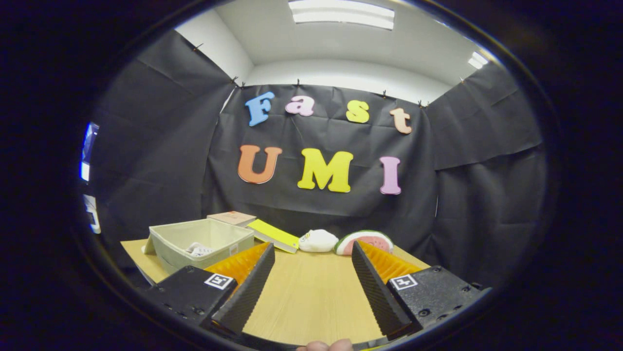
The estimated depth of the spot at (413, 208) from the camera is 39.0 inches.
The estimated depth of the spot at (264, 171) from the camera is 40.8 inches.
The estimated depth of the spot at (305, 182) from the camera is 40.5 inches.
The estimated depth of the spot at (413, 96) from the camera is 44.8 inches.
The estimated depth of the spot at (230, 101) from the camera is 42.8 inches.
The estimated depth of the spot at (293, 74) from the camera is 47.6 inches.
